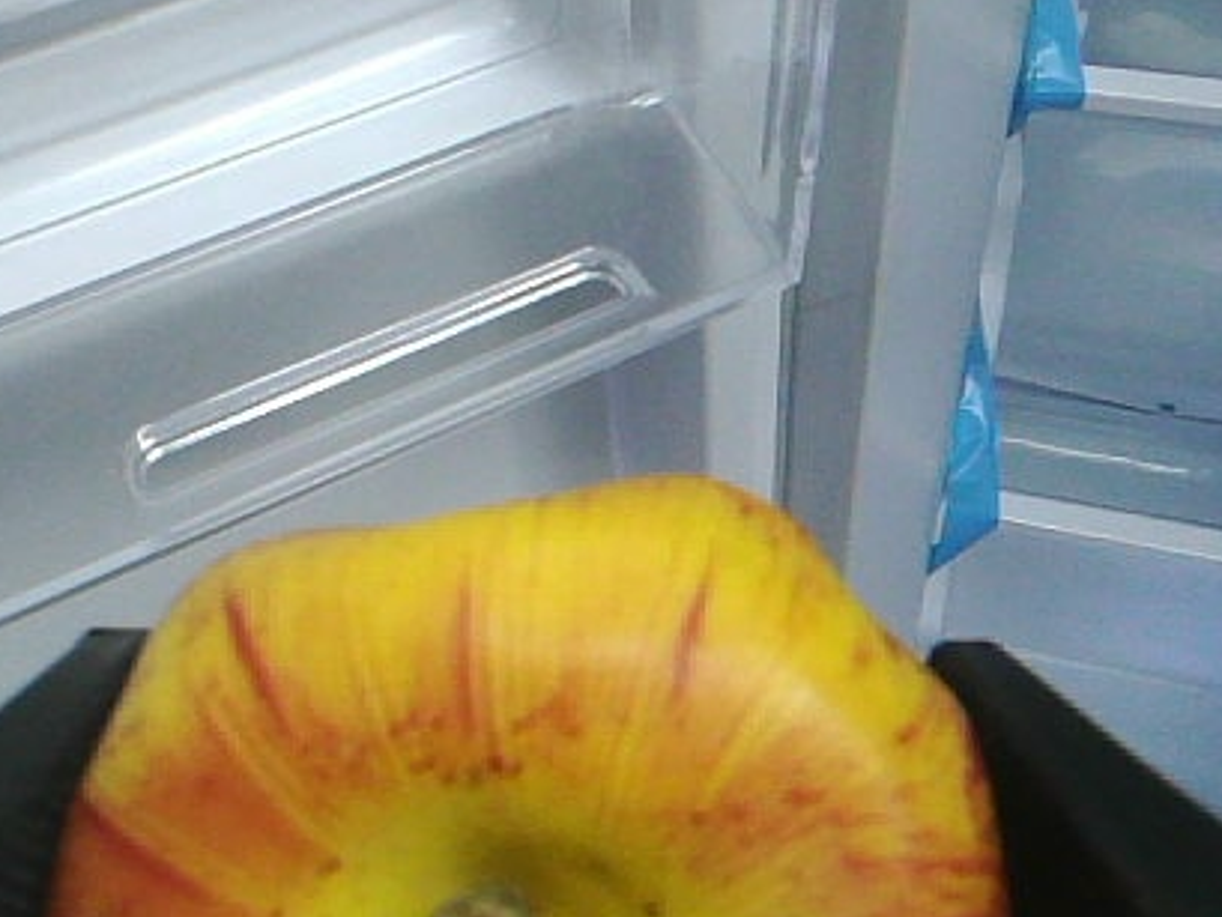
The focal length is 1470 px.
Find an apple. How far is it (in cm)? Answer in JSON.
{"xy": [548, 816], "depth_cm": 8.7}
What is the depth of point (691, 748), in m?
0.086
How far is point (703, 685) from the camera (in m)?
0.089
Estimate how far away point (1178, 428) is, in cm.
108.4
